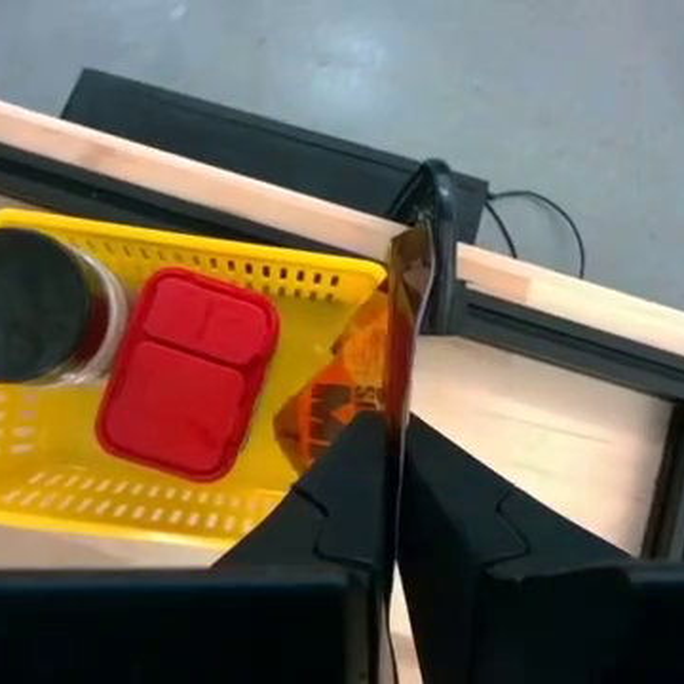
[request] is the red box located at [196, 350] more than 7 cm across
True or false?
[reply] False
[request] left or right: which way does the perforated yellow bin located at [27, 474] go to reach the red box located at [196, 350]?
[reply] right
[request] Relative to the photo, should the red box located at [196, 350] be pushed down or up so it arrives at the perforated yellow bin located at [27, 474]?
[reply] down
